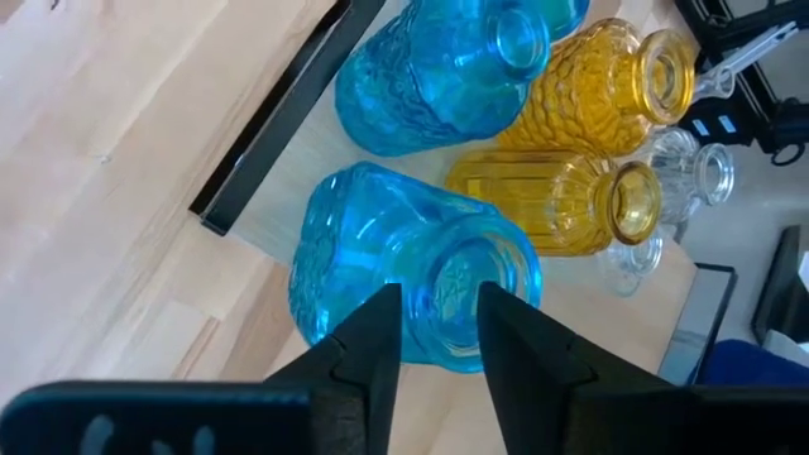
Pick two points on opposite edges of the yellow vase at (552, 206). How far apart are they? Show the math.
Actual size ≈ 5.1 cm
Endpoints: (551, 255), (554, 151)
Size in pixels = √((554 - 551)² + (255 - 151)²) = 104 px
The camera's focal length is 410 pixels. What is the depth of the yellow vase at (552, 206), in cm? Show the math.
Depth = focal length · actual size / size in pixels = 410 · 5.1 / 104 = 20.1 cm
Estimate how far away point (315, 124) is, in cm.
21.7
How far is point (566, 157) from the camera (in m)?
0.19
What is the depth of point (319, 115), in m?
0.22
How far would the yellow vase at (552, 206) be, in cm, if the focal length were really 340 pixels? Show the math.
Depth = focal length · actual size / size in pixels = 340 · 5.1 / 104 = 16.7 cm
